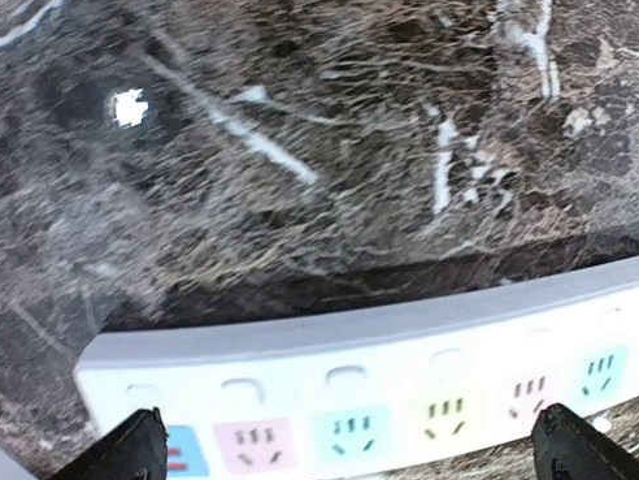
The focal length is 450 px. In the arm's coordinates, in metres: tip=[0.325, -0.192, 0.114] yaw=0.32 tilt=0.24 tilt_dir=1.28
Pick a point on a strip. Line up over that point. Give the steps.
Strip: pixel (381, 371)
Where the gripper would land: (320, 281)
Offset right in the picture ≈ 0.020 m
Offset up in the picture ≈ -0.028 m
Picture right, in the arm's axes = (cos(yaw), sin(yaw)) = (cos(0.32), sin(0.32)) = (0.949, 0.315)
Picture up, in the arm's axes = (-sin(yaw), cos(yaw)) = (-0.315, 0.949)
Move = offset right * picture right + offset up * picture up = 0.020 * (0.949, 0.315) + (-0.028) * (-0.315, 0.949) = (0.028, -0.020) m
Target = tip + move = (0.325, -0.192) + (0.028, -0.020) = (0.353, -0.212) m
Distance to move = sqrt(0.028^2 + (-0.020)^2) = 0.034 m
Lined up before moving (within 0.02 m)? 0.034 >= 0.02, so no
